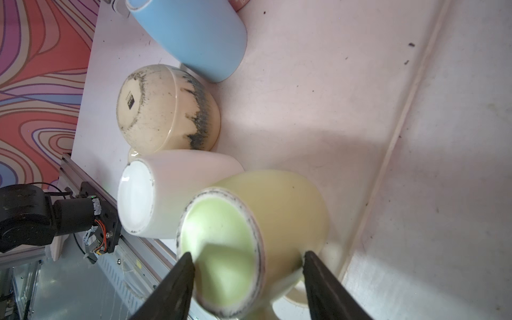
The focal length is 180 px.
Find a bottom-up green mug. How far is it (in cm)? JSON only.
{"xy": [255, 220], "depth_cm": 7.6}
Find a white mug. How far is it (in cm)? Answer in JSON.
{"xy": [162, 178], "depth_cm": 12.9}
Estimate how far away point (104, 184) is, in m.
0.39
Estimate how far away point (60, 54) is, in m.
0.50
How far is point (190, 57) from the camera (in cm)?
18.5
